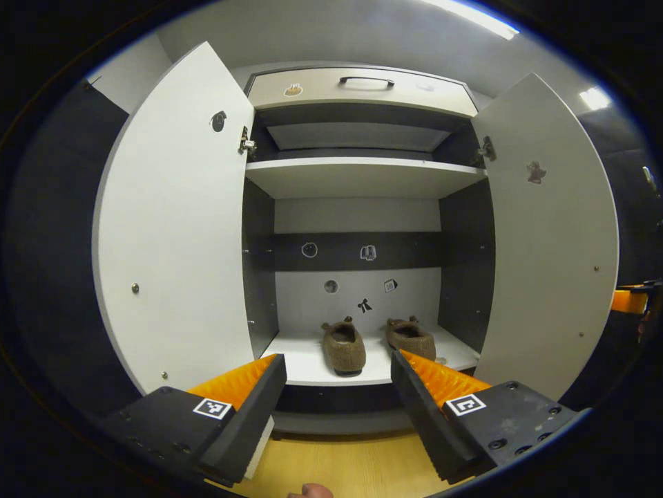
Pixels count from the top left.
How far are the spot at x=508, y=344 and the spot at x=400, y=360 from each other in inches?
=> ~12.4 in
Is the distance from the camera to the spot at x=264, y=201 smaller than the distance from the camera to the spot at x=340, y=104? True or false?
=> False
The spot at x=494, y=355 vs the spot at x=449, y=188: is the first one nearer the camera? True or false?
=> True
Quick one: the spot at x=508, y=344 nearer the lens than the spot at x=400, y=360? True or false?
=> False
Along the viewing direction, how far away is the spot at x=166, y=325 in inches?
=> ~6.2 in
